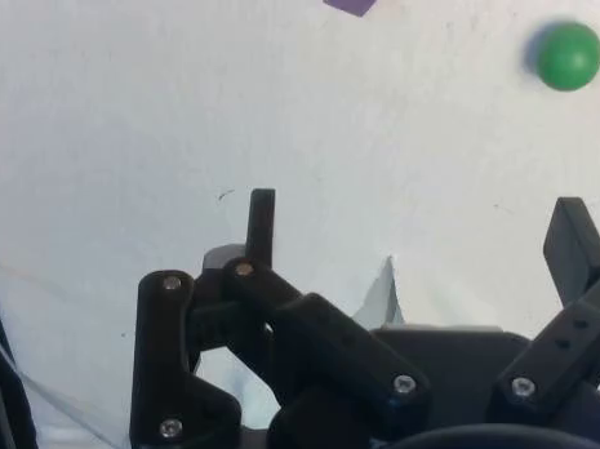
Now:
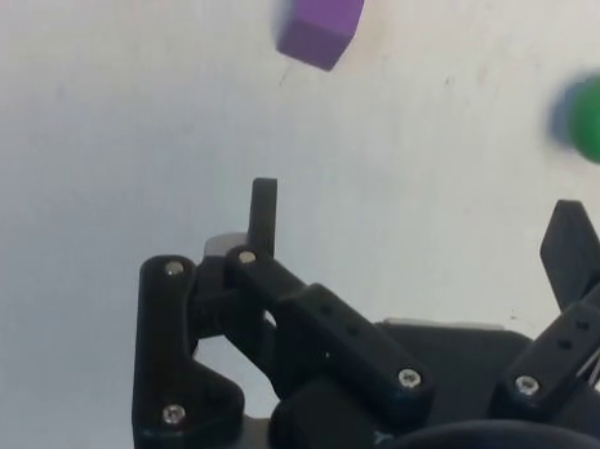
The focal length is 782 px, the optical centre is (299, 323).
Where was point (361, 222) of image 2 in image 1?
[381, 131]
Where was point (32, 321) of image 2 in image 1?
[129, 204]
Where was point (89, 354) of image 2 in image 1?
[170, 230]
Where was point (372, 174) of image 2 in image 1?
[390, 94]
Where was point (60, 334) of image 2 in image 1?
[148, 214]
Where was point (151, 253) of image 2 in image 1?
[221, 152]
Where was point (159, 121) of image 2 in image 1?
[232, 53]
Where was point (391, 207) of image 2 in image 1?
[404, 119]
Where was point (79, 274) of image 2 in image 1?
[166, 167]
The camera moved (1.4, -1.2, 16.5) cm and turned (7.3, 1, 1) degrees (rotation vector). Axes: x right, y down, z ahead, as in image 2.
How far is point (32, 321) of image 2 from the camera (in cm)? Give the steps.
In image 1: (129, 204)
Lens distortion: small
Corrected for the turn = (129, 204) rotated by (-7.3, -1, -1) degrees = (115, 307)
Disparity in x = 115 - 32 = 83 px
Pixels from centre = 115 - 299 = -184 px
Depth = (focal length * move right - pixels from centre * move ahead) / disparity = (782 * 1.4 - (-184) * 16.5) / 83 = (1094.8 - (-3036)) / 83 = 4130.8 / 83 = 49.8 cm
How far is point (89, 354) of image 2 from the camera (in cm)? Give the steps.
In image 1: (170, 230)
Lens distortion: small
Corrected for the turn = (170, 230) rotated by (-7.3, -1, -1) degrees = (156, 332)
Disparity in x = 156 - 89 = 67 px
Pixels from centre = 156 - 299 = -143 px
Depth = (focal length * move right - pixels from centre * move ahead) / disparity = (782 * 1.4 - (-143) * 16.5) / 67 = (1094.8 - (-2359.5)) / 67 = 3454.3 / 67 = 51.6 cm
